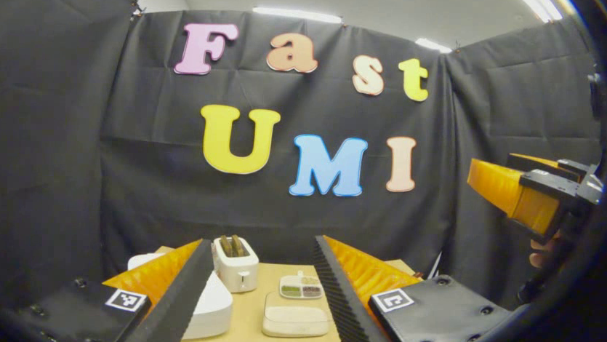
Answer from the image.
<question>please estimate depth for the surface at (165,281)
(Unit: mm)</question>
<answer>Maybe 102mm.</answer>
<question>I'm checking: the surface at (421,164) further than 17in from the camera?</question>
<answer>Yes</answer>
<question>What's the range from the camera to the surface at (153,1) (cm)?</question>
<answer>I'd estimate 138.7cm.</answer>
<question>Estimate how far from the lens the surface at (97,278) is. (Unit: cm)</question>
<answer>About 71.4cm from the camera.</answer>
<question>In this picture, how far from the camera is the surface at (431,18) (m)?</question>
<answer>Around 1.931m.</answer>
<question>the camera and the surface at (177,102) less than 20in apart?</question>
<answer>No</answer>
